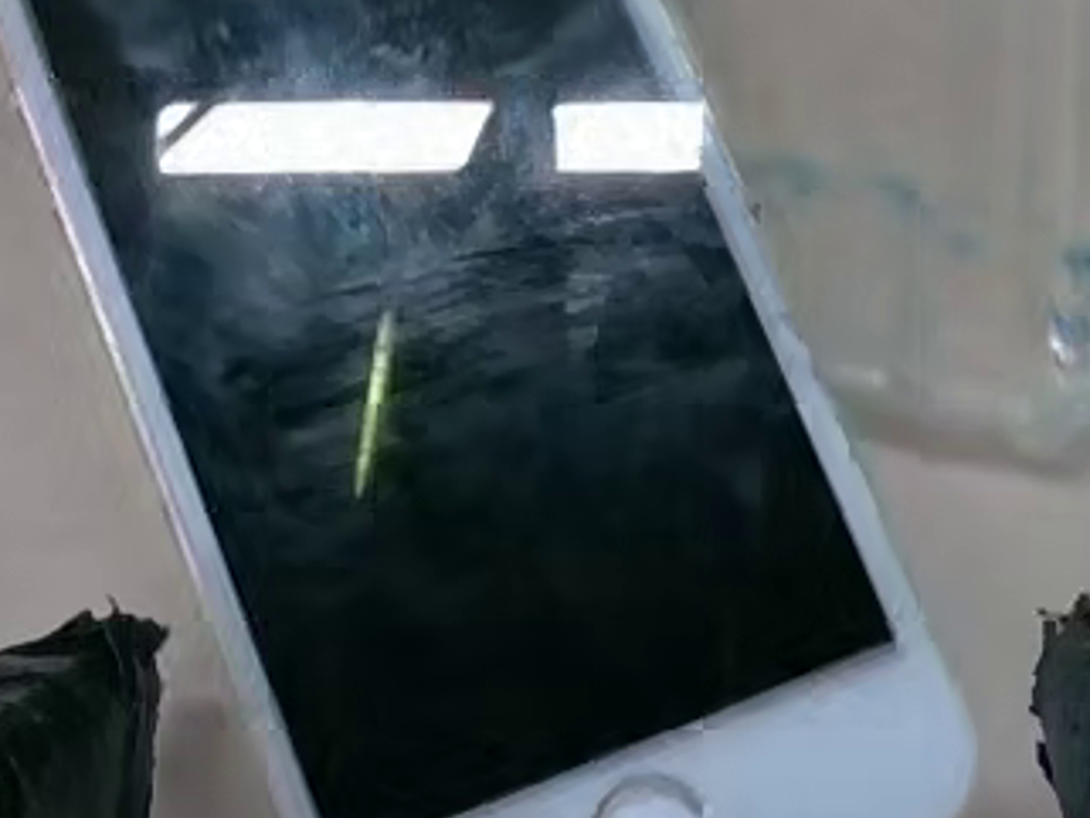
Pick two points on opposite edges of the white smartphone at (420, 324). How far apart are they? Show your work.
True span ≈ 5.4 cm
Edge pixels: (143, 433), (740, 199)
Apparent span = √((740 − 143)² + (433 − 199)²) = 641 px
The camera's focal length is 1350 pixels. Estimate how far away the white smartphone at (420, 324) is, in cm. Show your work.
Distance from the camera = focal length × true span / apparent span = 1350 × 5.4 / 641 = 11.4 cm
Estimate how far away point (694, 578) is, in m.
0.11
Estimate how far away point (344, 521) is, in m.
0.11
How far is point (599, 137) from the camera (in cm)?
11.5
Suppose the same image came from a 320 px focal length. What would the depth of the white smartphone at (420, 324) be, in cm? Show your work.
Distance from the camera = focal length × true span / apparent span = 320 × 5.4 / 641 = 2.7 cm
